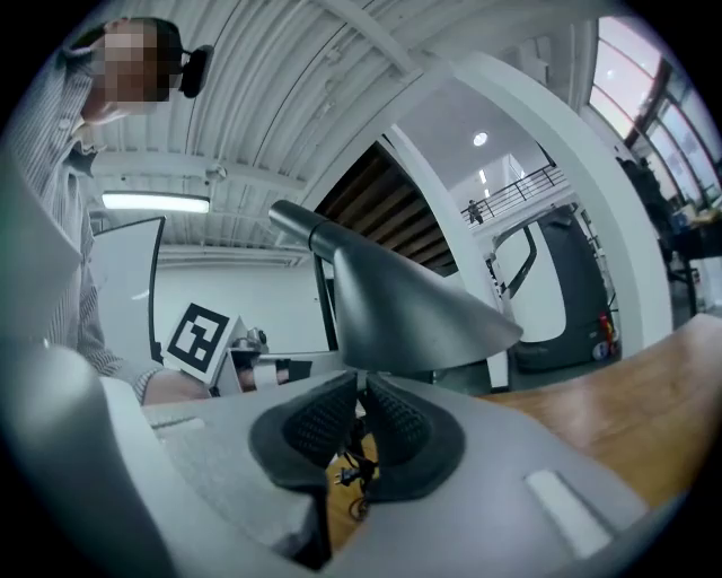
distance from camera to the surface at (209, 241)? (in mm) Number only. 2211
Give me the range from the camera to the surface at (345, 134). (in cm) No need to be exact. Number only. 130
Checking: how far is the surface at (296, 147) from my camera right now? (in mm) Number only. 1443
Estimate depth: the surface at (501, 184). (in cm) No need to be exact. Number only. 468
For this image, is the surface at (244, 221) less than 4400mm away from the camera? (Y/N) Y
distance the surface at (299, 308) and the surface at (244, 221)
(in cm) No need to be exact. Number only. 184
